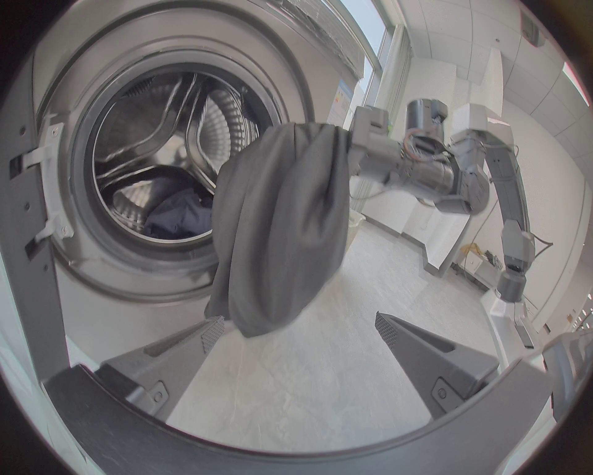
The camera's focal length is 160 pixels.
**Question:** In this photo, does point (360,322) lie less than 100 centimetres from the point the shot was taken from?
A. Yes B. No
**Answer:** A. Yes

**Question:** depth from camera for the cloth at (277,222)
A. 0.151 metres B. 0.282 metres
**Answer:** A. 0.151 metres

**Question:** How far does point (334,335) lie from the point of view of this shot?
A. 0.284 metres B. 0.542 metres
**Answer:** B. 0.542 metres

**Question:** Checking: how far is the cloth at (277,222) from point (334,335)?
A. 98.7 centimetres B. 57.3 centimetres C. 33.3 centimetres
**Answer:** B. 57.3 centimetres

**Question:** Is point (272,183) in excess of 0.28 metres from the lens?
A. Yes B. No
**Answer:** B. No

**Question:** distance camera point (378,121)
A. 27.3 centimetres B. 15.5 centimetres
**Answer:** B. 15.5 centimetres

